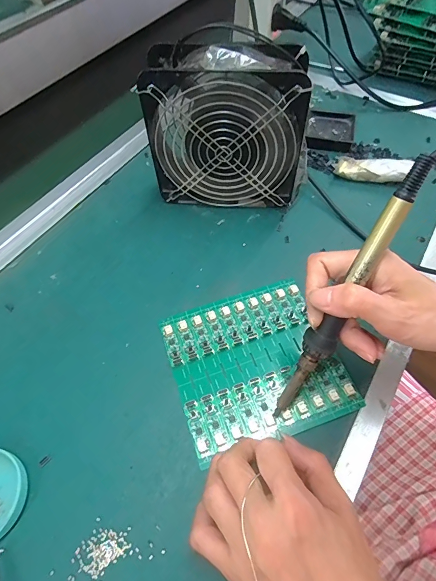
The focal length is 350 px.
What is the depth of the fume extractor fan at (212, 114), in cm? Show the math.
Opposite edges: (222, 23), (222, 207)
Physical span: about 18.9 cm
Span in pixels = 207 - 23 = 184 px
Depth = focal length * physical span / span in pixels = 350 * 18.9 / 184 = 36.0 cm
